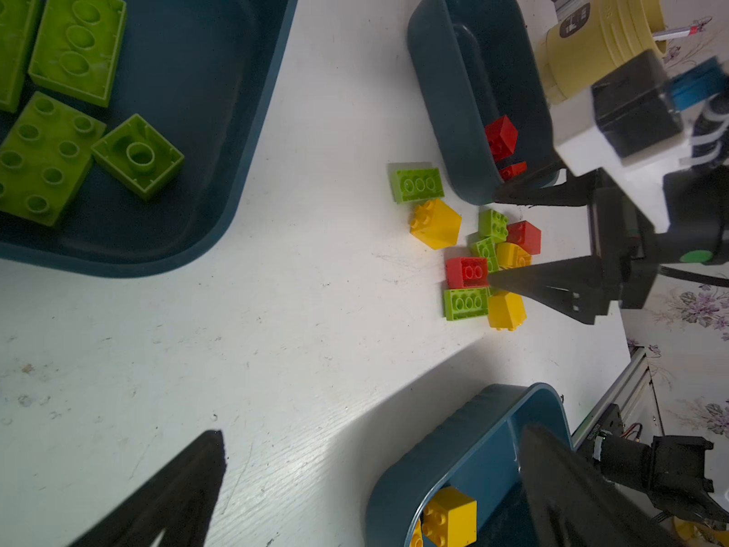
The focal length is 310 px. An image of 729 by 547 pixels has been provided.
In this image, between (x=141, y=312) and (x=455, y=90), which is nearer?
(x=141, y=312)

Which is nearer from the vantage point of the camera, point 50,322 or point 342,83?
point 50,322

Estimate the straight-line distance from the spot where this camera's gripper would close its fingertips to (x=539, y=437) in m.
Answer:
0.048

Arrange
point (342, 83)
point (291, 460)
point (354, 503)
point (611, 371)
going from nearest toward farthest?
point (291, 460)
point (354, 503)
point (342, 83)
point (611, 371)

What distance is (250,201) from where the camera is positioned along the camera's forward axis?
238mm

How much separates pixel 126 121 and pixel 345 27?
22.8cm

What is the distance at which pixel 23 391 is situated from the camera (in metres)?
0.167

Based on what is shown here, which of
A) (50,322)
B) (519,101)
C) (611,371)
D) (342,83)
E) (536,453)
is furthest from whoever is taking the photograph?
(611,371)

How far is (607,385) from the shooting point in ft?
1.785

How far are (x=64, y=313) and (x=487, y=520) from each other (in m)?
0.417

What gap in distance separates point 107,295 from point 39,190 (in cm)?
6.0

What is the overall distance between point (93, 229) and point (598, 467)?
658 mm

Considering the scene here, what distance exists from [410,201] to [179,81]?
207 millimetres

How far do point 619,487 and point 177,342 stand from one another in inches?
25.46

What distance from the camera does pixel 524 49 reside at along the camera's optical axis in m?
0.381

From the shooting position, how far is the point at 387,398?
0.287m

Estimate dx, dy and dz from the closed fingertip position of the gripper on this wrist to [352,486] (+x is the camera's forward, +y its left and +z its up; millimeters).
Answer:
(166, 13, -117)

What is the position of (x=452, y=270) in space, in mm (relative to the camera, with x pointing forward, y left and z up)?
(337, -98, 4)

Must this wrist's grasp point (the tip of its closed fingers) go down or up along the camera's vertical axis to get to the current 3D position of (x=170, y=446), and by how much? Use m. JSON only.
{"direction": "down", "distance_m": 0.051}

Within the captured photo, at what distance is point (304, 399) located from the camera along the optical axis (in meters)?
0.246

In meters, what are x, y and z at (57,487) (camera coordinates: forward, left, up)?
(0.171, 0.163, -0.106)

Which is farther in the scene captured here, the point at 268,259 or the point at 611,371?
the point at 611,371

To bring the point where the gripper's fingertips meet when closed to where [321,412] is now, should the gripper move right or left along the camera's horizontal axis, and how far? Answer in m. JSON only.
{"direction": "left", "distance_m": 0.037}

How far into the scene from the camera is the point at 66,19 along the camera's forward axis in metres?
0.178

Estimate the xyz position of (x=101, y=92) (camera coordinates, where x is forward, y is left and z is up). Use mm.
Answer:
(185, 154, 100)

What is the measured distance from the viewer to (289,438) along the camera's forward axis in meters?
0.237

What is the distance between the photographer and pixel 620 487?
18.49 inches
